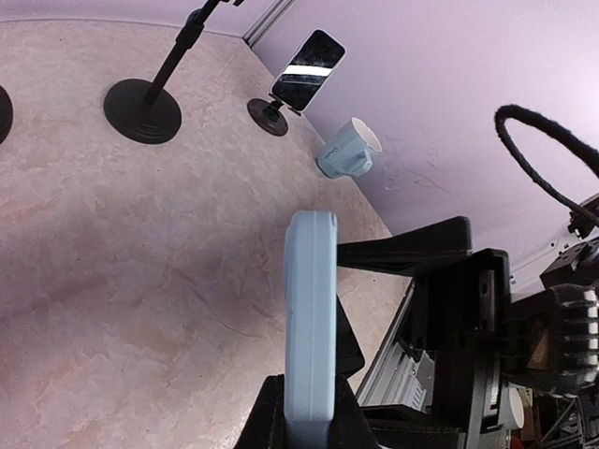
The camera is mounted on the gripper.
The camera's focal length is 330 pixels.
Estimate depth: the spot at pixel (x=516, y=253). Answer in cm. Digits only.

65.6

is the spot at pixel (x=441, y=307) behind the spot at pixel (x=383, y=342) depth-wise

no

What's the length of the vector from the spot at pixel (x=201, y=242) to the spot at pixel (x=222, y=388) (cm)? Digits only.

16.1

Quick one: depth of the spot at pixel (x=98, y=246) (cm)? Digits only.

27.2

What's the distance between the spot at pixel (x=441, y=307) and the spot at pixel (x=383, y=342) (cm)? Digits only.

35.1

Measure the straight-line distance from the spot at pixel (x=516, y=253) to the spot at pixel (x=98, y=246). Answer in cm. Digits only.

79.2

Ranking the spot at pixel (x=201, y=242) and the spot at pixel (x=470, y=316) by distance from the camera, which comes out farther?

spot at pixel (x=201, y=242)

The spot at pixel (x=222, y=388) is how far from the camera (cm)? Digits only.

28.6

